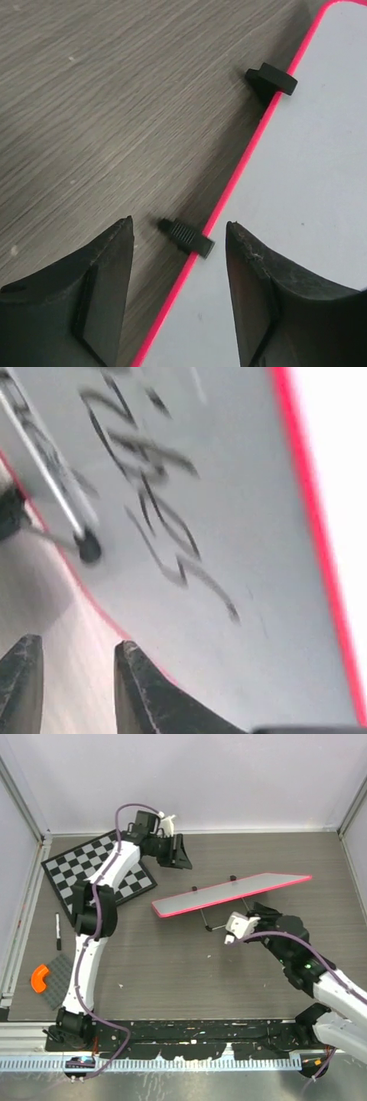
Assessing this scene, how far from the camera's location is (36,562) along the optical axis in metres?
0.39

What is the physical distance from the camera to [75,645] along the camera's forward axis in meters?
0.43

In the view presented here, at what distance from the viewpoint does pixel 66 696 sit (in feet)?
1.33

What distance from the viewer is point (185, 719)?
8.6 cm

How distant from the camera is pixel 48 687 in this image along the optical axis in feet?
1.26
